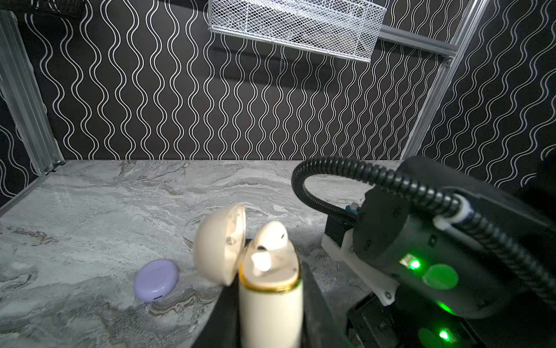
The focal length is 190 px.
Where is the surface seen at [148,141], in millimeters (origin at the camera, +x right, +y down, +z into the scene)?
(-353, -62, 548)

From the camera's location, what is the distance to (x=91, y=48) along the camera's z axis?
0.432 m

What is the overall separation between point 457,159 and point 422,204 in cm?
88.4

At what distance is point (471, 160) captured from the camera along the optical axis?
67.5 centimetres

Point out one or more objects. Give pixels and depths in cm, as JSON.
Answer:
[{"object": "cream charging case", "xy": [271, 316], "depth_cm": 6.0}]

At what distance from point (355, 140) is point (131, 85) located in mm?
747

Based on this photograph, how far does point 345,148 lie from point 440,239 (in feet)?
2.393

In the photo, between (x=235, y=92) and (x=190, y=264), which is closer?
(x=190, y=264)

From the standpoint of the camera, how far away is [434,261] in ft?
0.291

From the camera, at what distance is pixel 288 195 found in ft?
1.604

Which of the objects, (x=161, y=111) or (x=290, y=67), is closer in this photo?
(x=161, y=111)

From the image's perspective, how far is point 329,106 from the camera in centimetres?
67.9

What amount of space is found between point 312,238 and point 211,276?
1.117 feet

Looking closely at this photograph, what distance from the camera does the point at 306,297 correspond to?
7.4 cm

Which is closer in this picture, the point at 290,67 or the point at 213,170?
the point at 213,170

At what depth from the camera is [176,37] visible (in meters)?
0.471

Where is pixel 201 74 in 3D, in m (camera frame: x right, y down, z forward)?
(-0.193, -0.226, 0.519)

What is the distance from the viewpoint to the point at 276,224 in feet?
0.264
